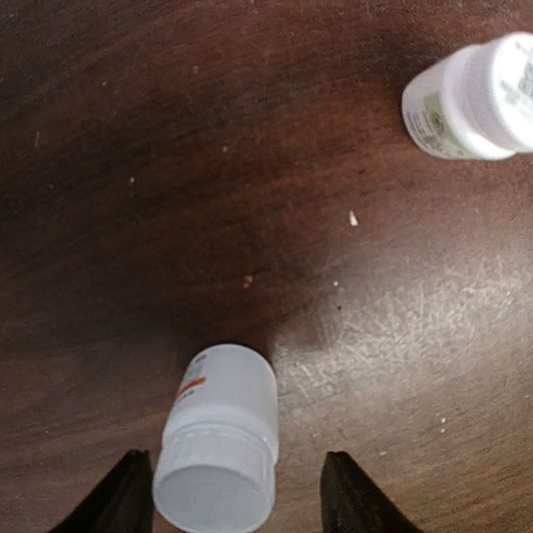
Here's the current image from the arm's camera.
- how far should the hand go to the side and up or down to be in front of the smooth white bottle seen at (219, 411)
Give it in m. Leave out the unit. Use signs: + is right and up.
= [-0.005, +0.019]
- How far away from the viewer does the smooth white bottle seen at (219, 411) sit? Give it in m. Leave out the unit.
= 0.090
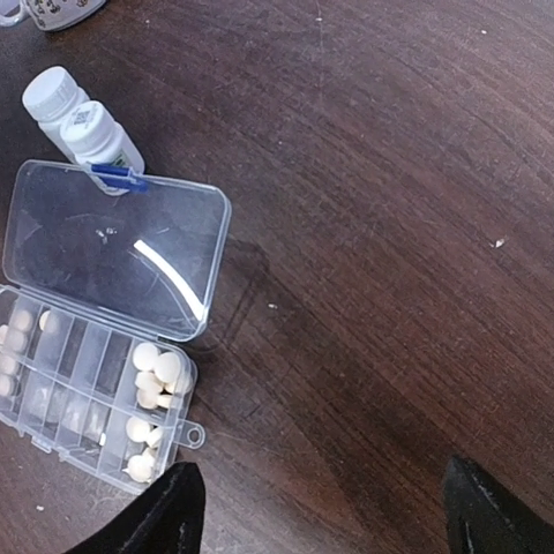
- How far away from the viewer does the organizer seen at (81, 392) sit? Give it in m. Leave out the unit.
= 0.156
